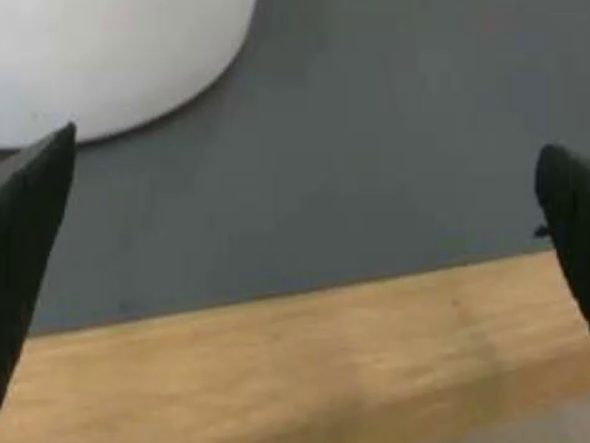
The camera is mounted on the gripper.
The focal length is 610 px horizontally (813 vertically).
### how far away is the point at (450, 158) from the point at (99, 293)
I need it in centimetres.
~14 centimetres

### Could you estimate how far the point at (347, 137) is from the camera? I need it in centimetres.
~24 centimetres

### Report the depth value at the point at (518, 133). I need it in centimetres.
~26 centimetres

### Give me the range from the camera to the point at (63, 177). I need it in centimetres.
~12 centimetres

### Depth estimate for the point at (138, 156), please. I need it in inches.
~8 inches

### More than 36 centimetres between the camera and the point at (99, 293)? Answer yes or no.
no

